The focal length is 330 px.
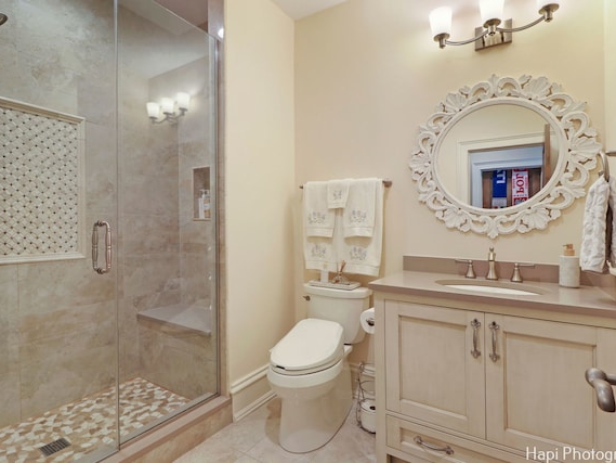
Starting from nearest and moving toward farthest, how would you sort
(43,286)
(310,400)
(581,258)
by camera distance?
1. (581,258)
2. (310,400)
3. (43,286)

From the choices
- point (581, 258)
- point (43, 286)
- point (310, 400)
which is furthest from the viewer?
point (43, 286)

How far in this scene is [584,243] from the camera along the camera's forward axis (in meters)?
1.27

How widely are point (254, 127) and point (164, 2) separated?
3.53 ft

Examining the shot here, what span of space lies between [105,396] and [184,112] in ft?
6.37

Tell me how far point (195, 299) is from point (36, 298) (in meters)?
0.89

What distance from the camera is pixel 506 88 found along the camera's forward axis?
1.77 metres

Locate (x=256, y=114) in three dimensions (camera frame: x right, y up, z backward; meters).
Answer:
(-0.34, 0.77, -2.17)

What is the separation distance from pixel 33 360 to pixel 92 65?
73.8 inches

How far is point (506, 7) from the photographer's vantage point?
1.76 metres

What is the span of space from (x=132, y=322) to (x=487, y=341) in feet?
7.04

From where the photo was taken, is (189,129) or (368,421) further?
(189,129)

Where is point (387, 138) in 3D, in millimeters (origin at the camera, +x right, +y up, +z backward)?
(502, 593, -2107)

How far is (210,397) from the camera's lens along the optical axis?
1.93 metres

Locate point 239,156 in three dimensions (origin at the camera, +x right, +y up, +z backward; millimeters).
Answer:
(-424, 463, -2050)

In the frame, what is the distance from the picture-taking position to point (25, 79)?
74.9 inches

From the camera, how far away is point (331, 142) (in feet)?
7.61

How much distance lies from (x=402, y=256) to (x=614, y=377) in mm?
1534

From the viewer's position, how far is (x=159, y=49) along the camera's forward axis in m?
2.39

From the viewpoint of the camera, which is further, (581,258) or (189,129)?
(189,129)

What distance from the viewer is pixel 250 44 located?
212 cm

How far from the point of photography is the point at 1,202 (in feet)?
6.02

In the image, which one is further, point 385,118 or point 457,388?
point 385,118
